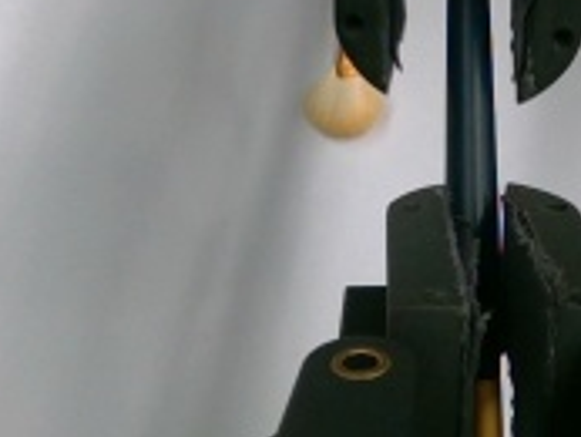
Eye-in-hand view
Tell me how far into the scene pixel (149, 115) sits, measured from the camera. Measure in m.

I'd say 0.253m.

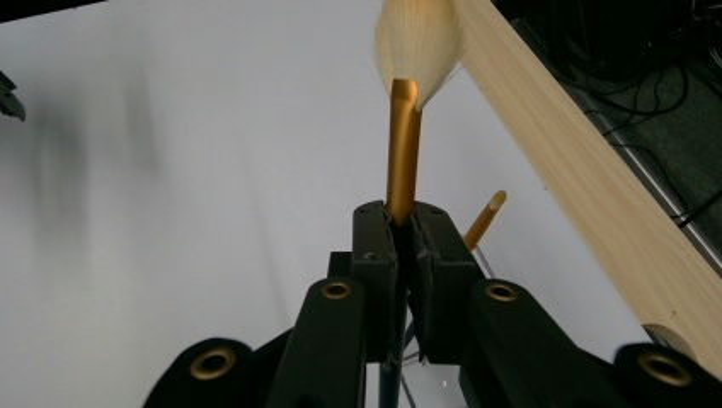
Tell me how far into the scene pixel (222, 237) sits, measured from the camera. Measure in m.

I'd say 0.301m.

